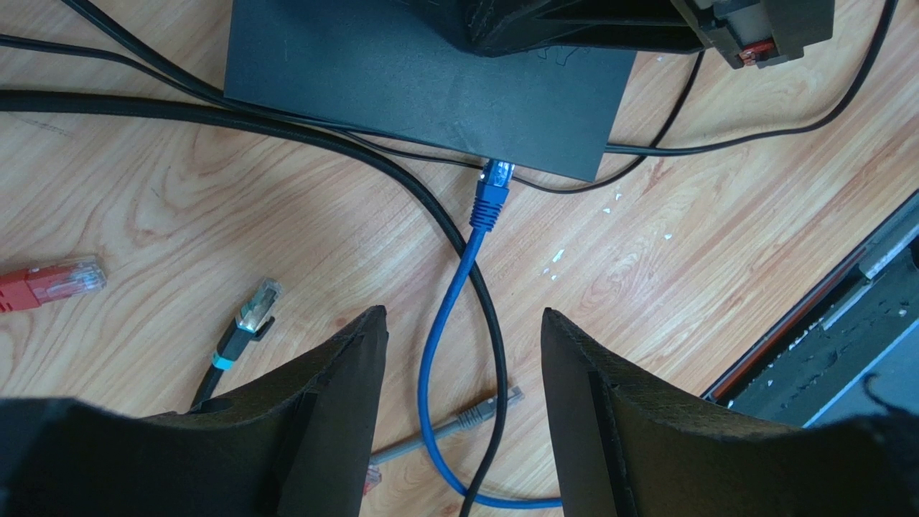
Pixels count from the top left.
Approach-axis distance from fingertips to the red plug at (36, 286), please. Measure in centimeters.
2.4
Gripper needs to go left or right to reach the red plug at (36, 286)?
left
